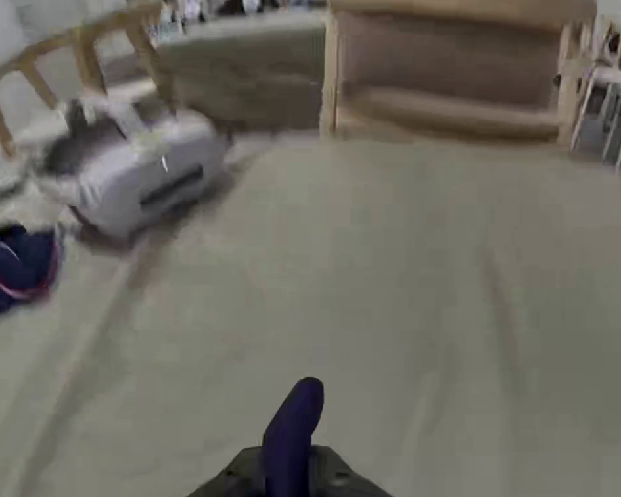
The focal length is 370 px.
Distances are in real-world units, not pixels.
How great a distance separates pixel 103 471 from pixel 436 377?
20.6cm

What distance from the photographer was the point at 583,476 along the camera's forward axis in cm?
14.7

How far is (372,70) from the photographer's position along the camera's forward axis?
2.211 feet

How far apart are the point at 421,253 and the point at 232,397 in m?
0.18

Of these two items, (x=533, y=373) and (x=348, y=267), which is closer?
(x=533, y=373)

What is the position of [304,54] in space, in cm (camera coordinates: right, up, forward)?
(-1.4, 76.1, 135.5)

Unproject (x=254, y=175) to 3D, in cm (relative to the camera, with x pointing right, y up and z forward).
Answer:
(-6.2, 8.2, 41.4)

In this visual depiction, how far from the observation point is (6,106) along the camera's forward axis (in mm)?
1724

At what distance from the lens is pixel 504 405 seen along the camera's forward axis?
0.620ft

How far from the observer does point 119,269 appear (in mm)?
304

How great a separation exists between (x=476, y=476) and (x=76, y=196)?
0.39m

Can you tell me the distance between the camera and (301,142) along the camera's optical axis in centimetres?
47.8

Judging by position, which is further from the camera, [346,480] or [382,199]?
[382,199]

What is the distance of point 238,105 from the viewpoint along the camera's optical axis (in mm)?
1567

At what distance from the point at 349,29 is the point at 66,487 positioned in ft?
2.47

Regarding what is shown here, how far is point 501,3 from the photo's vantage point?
430 mm

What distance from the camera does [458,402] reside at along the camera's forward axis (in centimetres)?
19.5

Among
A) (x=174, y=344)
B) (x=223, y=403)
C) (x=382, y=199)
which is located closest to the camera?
(x=223, y=403)

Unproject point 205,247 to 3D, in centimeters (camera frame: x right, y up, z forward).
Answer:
(-9.1, 0.2, 31.8)

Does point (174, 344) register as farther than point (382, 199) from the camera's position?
No

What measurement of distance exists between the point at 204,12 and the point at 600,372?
260.7 cm

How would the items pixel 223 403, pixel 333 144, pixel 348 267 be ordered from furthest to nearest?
pixel 333 144 > pixel 348 267 > pixel 223 403

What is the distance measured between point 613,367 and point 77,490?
35.5 cm
